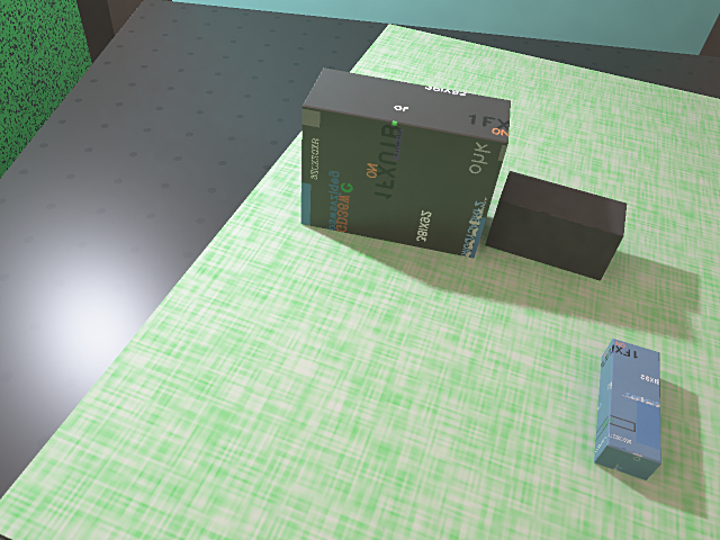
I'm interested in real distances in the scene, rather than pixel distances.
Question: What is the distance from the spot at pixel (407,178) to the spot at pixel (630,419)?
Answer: 197mm

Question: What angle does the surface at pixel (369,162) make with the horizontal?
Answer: 90°

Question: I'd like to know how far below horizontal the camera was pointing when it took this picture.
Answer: 45°

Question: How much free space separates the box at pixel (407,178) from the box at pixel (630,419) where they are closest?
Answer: 110mm

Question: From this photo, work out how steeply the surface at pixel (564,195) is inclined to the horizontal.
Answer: 0°

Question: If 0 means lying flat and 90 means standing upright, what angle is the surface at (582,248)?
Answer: 90°

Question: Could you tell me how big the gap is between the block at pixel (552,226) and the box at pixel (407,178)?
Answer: 7mm

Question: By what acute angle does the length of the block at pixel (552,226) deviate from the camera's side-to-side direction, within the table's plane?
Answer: 21°

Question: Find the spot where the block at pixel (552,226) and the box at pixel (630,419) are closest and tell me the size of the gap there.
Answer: 71mm

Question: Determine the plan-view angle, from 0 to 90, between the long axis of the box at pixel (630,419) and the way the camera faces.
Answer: 15°

